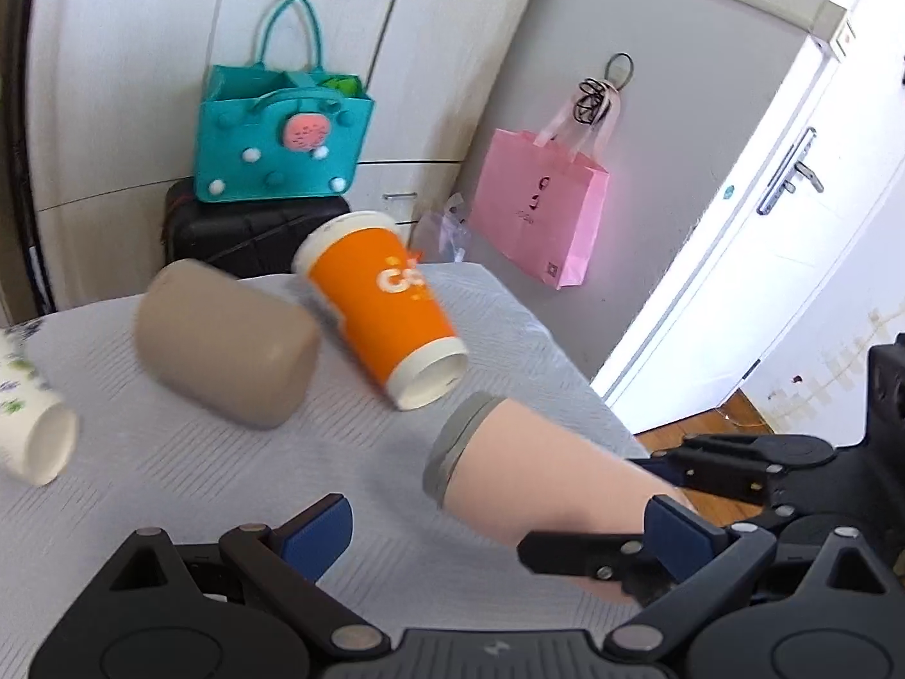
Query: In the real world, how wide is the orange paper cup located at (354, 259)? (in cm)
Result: 6.7cm
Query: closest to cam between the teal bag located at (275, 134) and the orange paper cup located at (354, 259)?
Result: The orange paper cup
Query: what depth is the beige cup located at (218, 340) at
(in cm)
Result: 23.2cm
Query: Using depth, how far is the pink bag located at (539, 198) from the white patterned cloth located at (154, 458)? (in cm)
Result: 87.6cm
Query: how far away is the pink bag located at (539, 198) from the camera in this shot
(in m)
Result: 0.933m
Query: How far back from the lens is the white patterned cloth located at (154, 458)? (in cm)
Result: 22.8cm
